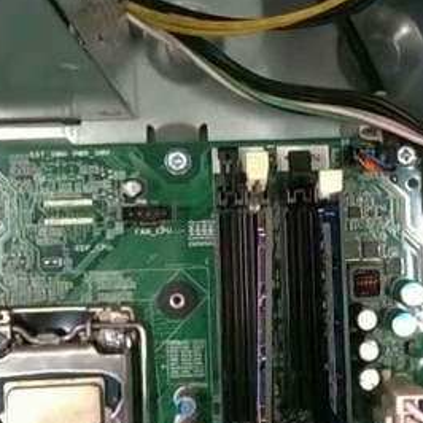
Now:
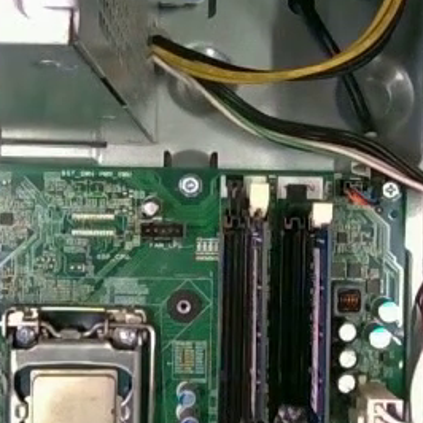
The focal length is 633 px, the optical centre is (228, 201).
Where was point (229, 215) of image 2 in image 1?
[224, 191]
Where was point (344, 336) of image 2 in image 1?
[363, 324]
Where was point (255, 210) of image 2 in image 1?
[253, 183]
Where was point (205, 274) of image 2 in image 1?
[200, 262]
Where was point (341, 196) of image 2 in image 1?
[350, 164]
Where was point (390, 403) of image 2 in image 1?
[422, 399]
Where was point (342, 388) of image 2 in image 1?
[365, 385]
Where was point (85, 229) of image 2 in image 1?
[59, 218]
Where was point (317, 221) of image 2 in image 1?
[324, 192]
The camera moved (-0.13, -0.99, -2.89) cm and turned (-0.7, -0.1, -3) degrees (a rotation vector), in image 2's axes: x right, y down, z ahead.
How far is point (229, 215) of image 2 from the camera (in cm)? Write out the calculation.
In image 1: (224, 191)
Lens distortion: small
Corrected for the turn = (224, 191) rotated by (0.7, 0.1, 3) degrees = (226, 183)
Parallax in y = 183 - 215 = -32 px
Pixels from centre = 183 - 201 = -18 px
Depth = (focal length · move down - pixels from centre · move ahead) / parallax = (633 · (-0.99) - (-18) · (-2.89)) / (-32) = (-626.67 - 52.02) / (-32) = -678.69 / (-32) = 21.2 cm
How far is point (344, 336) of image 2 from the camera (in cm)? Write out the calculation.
In image 1: (363, 324)
Lens distortion: small
Corrected for the turn = (363, 324) rotated by (0.7, 0.1, 3) degrees = (357, 323)
Parallax in x = 357 - 344 = 13 px
Pixels from centre = 357 - 228 = 129 px
Depth = (focal length · move right - pixels from centre · move ahead) / parallax = (633 · (-0.13) - 129 · (-2.89)) / 13 = (-82.29 - (-372.81)) / 13 = 290.52 / 13 = 22.3 cm
